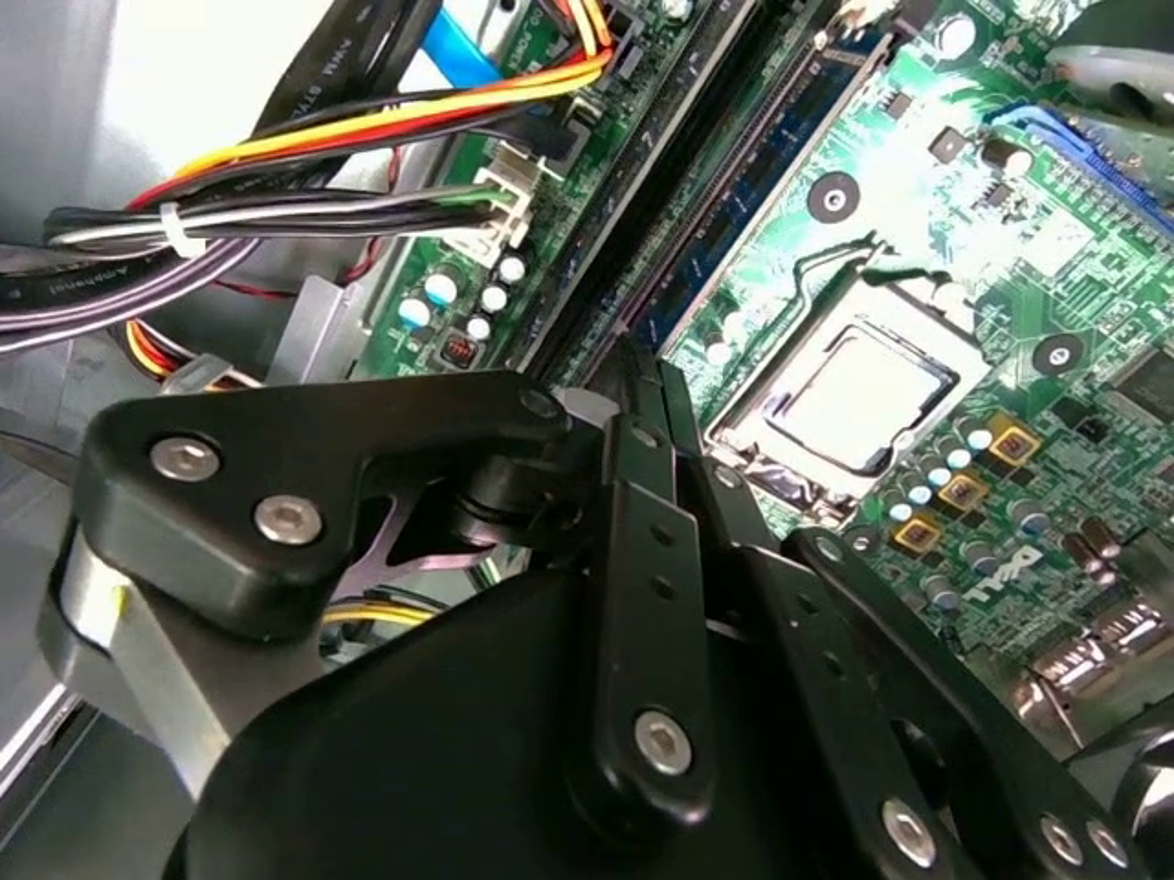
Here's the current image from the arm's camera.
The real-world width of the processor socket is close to 6.7 centimeters.
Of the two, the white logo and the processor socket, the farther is the white logo.
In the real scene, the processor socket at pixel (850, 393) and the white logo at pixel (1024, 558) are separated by 8.9 centimeters, point to point.
